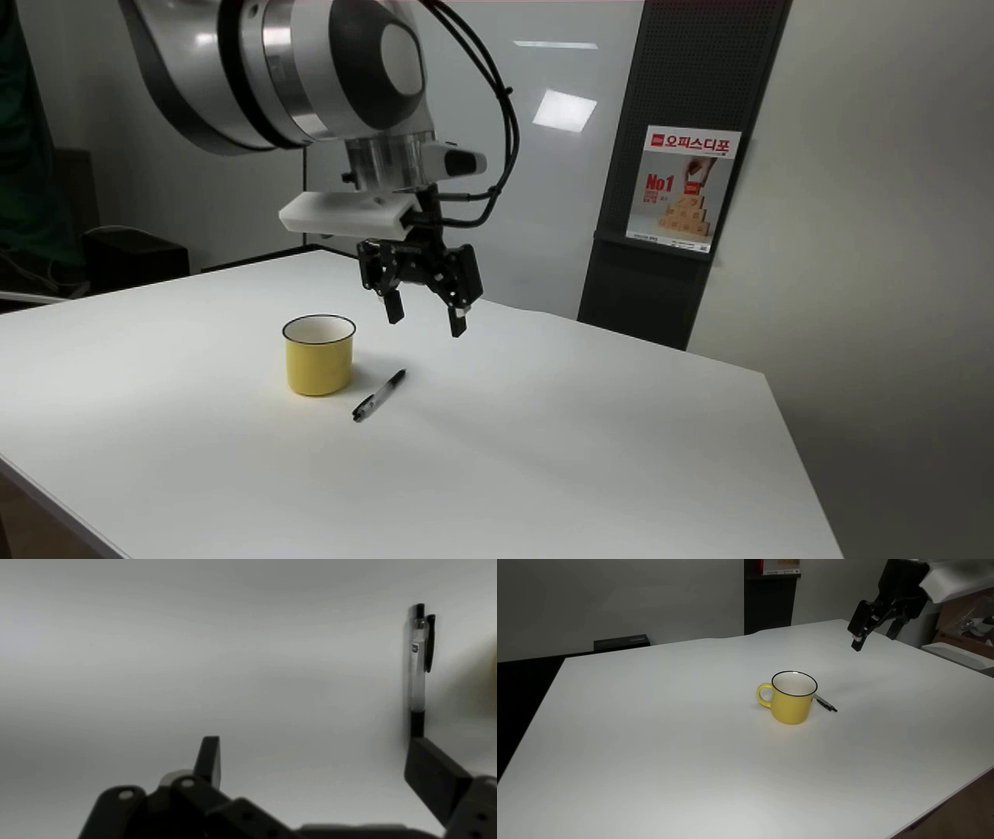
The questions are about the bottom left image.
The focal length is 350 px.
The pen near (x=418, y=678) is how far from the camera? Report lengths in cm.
28.4 centimetres.
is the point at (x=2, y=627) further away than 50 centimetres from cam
No.
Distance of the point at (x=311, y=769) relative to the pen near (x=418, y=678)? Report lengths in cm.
13.3 centimetres.
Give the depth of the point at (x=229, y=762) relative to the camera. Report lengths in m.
0.362 metres.
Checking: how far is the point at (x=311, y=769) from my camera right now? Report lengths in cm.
35.1 centimetres.
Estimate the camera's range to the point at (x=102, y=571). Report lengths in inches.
11.1 inches.
